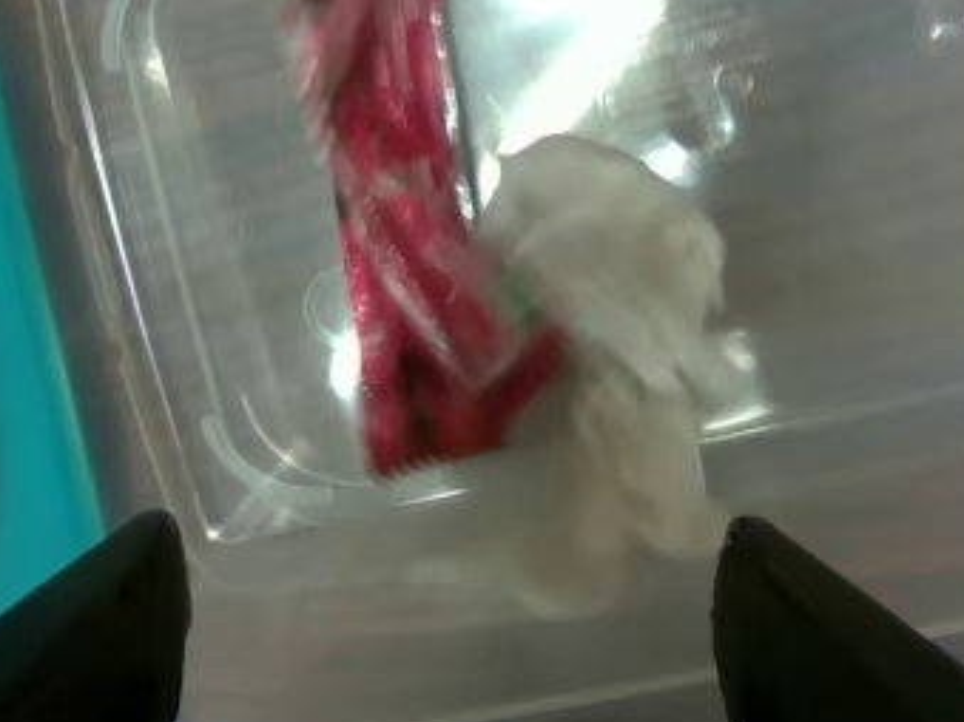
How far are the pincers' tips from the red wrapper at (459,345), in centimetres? 12.8 centimetres.
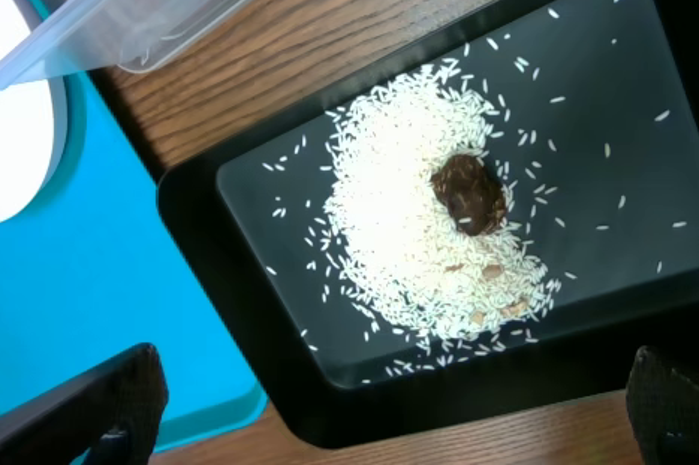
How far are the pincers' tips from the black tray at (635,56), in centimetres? 18.9 centimetres.
